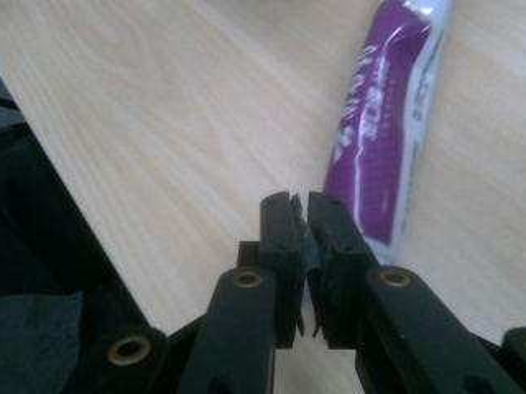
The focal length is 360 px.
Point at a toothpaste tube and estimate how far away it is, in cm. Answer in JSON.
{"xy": [388, 100], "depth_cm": 14.0}
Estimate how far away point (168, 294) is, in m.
0.139
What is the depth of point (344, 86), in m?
0.171
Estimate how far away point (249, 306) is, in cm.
6.2
